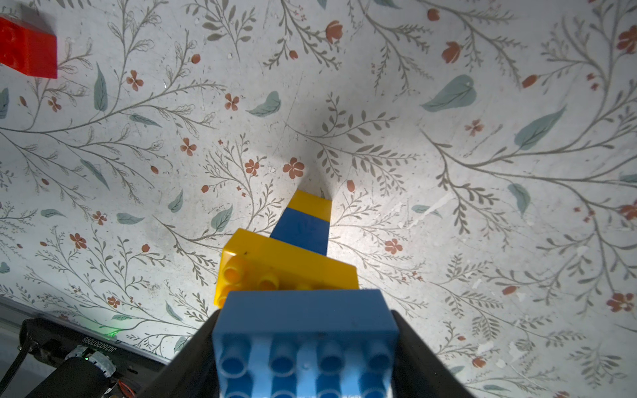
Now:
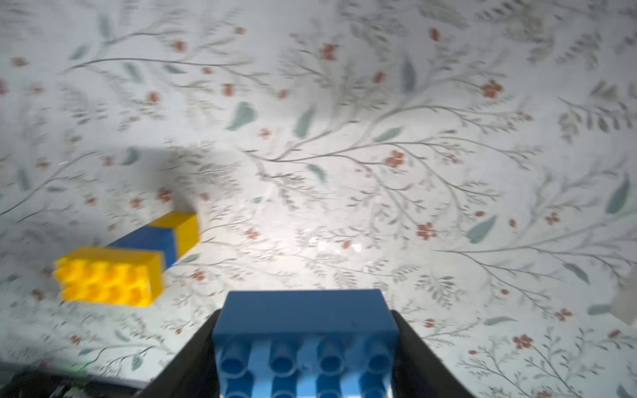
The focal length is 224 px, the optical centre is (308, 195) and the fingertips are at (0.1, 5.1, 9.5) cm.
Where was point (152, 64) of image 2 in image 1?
out of view
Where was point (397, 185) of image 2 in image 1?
[617, 242]
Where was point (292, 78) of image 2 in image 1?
[555, 63]
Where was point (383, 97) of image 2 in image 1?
out of view
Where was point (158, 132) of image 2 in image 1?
[321, 83]
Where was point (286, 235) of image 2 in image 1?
[438, 259]
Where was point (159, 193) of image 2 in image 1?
[289, 164]
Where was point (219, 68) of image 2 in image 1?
[454, 16]
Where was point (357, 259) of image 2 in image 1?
[514, 310]
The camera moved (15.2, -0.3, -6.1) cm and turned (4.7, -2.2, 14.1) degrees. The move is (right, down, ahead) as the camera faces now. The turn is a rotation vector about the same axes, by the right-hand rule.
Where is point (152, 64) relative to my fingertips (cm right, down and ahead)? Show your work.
In image 1: out of view, so can't triangulate
Depth by eye: about 21.1 cm
Right of the camera: about -14.8 cm
Down from the camera: about -11.5 cm
Offset = (right, down, depth) - fingertips = (-14.8, -11.5, 21.1) - (0.1, 5.1, 9.5) = (-14.9, -16.6, 11.6) cm
Would closing now pinch that exact spot? no
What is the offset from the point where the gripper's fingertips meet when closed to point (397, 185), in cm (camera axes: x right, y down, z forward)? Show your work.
In image 1: (617, 242)
Lens distortion: small
Without the rotation = (617, 242) rotated by (-4.7, 2.2, -14.1) degrees = (650, 181)
Shift in x = 650 - 397 = 253 px
Pixels from centre = 650 - 308 = 342 px
Depth = (focal length * move right - pixels from centre * move ahead) / shift = (224 * 15.2 - 342 * (-6.1)) / 253 = (3404.8 - (-2086.2)) / 253 = 5491 / 253 = 21.7 cm
Right of the camera: about 8.6 cm
Down from the camera: about -0.8 cm
Offset = (right, down, depth) - fingertips = (8.6, -0.8, 21.7) - (0.1, 5.1, 9.5) = (8.5, -5.9, 12.2) cm
Would closing now pinch that exact spot? no
